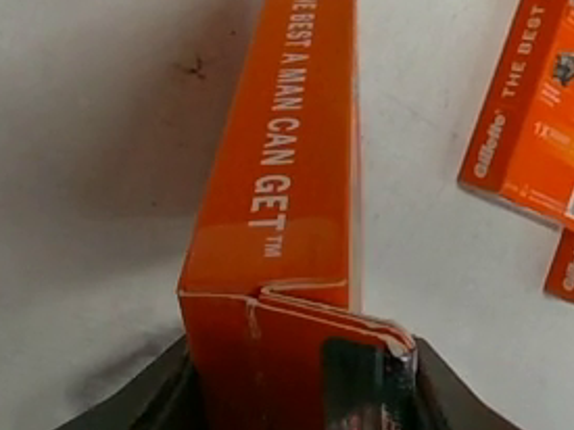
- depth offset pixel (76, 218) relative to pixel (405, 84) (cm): -7.7
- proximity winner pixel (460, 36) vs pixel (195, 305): pixel (195, 305)
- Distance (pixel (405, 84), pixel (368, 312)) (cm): 9.7
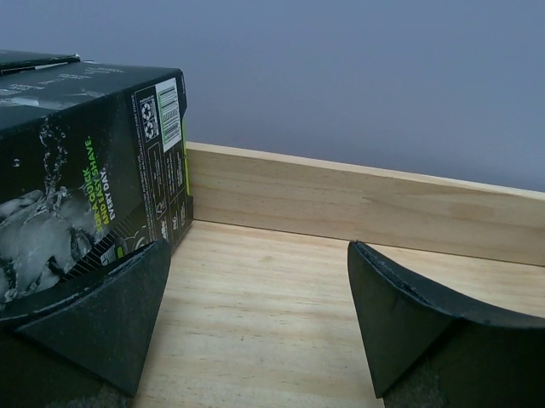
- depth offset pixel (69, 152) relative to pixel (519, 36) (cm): -9.2
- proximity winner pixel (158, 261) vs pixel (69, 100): pixel (69, 100)
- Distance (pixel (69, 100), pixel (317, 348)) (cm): 13.8
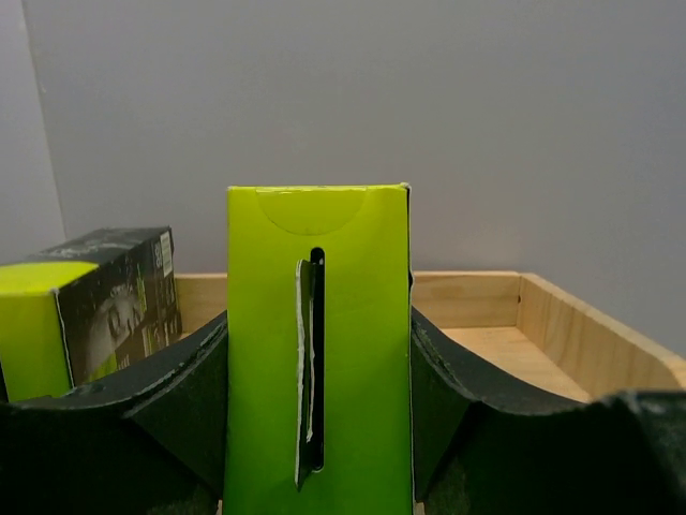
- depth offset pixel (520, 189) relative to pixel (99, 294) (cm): 17.4
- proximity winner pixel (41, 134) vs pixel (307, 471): pixel (307, 471)
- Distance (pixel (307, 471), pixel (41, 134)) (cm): 41.5
